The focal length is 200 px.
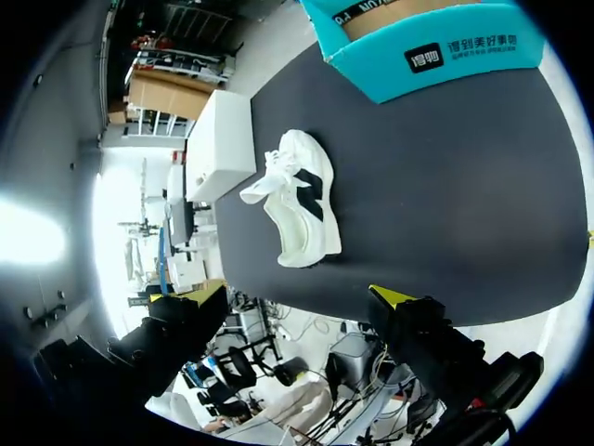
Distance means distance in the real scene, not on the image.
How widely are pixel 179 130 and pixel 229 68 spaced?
2.824 meters

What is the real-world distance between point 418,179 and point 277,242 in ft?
1.280

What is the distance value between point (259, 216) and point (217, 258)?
2.837 m

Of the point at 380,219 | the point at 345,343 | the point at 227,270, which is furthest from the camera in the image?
the point at 345,343

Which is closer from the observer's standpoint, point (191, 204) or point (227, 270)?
point (227, 270)

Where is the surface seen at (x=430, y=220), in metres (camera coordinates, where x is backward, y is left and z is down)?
(-0.259, -0.206, 0.002)

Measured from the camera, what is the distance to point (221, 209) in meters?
0.815

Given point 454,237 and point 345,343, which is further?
point 345,343

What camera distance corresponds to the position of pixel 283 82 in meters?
0.481

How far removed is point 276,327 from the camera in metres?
1.879

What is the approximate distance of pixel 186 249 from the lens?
3119 mm

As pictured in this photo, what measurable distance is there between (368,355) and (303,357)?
1.039 m

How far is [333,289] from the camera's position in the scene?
1.328ft

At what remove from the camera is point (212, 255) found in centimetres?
325.3

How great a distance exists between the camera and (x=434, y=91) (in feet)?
0.713

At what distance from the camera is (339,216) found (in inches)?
15.20

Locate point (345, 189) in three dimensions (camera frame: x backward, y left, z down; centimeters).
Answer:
(-37.2, -9.1, -5.9)

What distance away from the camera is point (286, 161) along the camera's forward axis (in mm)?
373

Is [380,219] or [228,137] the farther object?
[228,137]

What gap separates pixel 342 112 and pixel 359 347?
1144 mm

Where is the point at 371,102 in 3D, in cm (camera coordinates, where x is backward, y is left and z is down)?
(-30.9, -13.9, -22.2)

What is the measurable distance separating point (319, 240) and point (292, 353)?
77.33 inches

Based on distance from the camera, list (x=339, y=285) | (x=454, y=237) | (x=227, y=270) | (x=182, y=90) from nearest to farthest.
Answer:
(x=454, y=237) < (x=339, y=285) < (x=227, y=270) < (x=182, y=90)
